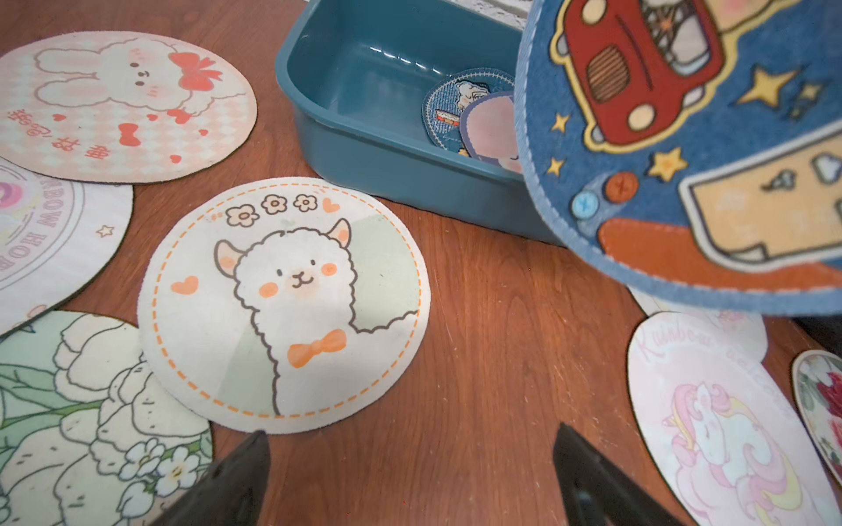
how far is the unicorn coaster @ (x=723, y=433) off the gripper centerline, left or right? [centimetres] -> Right 24.4 cm.
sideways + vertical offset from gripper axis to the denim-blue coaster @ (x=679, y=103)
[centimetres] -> Right 11.7 cm / up 9.1 cm.
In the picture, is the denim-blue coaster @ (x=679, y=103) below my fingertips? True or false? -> False.
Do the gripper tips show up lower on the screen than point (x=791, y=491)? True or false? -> False.
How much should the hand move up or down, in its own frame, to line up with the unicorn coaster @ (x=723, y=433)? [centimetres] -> Down 12.4 cm.
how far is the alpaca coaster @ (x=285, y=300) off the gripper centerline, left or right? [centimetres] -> Left 8.3 cm.
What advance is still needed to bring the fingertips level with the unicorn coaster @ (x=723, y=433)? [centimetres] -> Approx. 9.0 cm.
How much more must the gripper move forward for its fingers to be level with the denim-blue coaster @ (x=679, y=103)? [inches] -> Approx. 3.3 in.
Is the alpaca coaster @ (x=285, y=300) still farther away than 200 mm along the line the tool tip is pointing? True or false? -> False.
